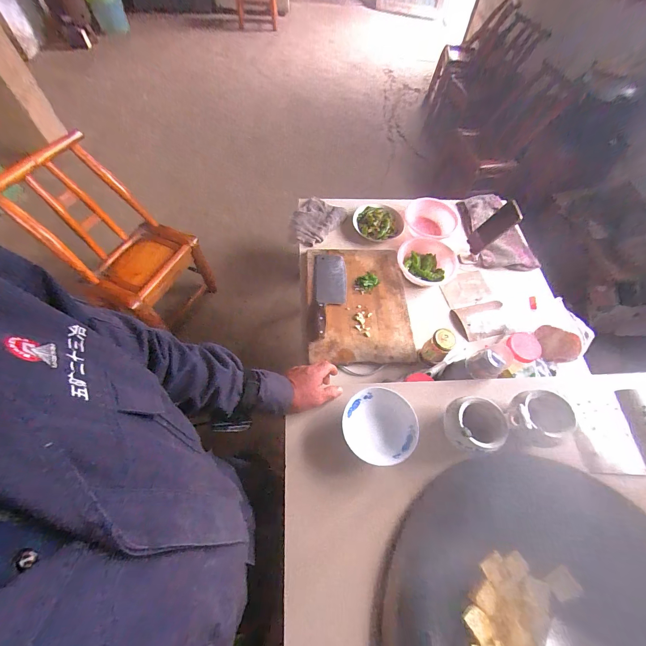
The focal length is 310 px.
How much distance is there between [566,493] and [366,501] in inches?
15.19

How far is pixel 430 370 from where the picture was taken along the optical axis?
0.827 m

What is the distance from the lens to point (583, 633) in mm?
526

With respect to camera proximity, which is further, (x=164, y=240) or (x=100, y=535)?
(x=164, y=240)

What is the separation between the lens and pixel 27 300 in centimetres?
22.3

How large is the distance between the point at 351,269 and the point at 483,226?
1.473 ft

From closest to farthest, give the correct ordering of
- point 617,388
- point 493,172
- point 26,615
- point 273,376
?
point 26,615
point 273,376
point 617,388
point 493,172

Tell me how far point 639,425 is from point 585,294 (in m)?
1.537

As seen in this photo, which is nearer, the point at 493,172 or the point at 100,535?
the point at 100,535

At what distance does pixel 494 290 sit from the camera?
41.99 inches

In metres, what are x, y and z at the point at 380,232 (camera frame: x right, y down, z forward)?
(0.202, -0.314, 1.071)

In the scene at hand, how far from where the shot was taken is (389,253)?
3.369ft

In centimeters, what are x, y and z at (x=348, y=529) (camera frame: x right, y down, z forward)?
(4.1, 33.7, 50.1)

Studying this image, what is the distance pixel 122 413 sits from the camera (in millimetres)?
229

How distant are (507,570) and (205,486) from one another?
0.648 m

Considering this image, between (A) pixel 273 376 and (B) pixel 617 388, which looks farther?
(B) pixel 617 388

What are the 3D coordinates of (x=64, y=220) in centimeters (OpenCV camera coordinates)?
(-101.4, -40.3, 120.9)

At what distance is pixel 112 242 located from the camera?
4.250ft

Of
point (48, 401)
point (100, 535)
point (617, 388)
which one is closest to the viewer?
point (100, 535)

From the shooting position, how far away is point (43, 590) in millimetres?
135

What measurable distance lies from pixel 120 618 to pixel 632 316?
2095 millimetres

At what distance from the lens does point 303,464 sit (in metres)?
0.547

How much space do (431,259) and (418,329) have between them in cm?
24.1
